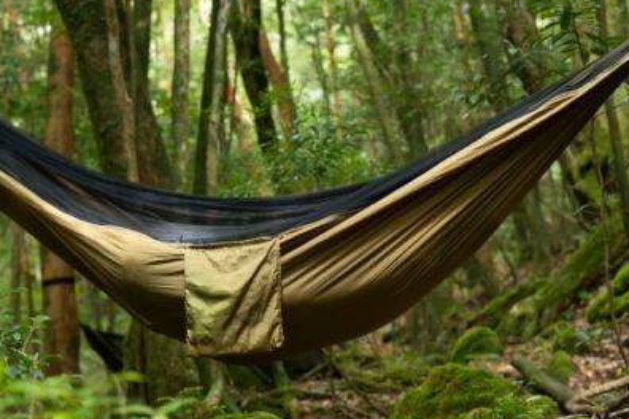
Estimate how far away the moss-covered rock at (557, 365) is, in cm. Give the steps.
Endpoints: (544, 361), (572, 375)
Actual size: about 11.7 cm
Size in pixels = sqrt((572 - 544)^2 + (375 - 361)^2) = 31 px
Focal length: about 1040 px
Distance = focal length * actual size / size in pixels = 1040 * 11.7 / 31 = 392.5 cm
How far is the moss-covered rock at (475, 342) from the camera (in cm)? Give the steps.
Endpoints: (449, 352), (500, 339)
Actual size: about 25.4 cm
Size in pixels = sqrt((500 - 449)^2 + (352 - 339)^2) = 53 px
Distance = focal length * actual size / size in pixels = 1040 * 25.4 / 53 = 498.4 cm
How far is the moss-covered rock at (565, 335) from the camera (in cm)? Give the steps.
Endpoints: (544, 333), (591, 341)
Actual size: about 21.8 cm
Size in pixels = sqrt((591 - 544)^2 + (341 - 333)^2) = 48 px
Distance = focal length * actual size / size in pixels = 1040 * 21.8 / 48 = 472.3 cm
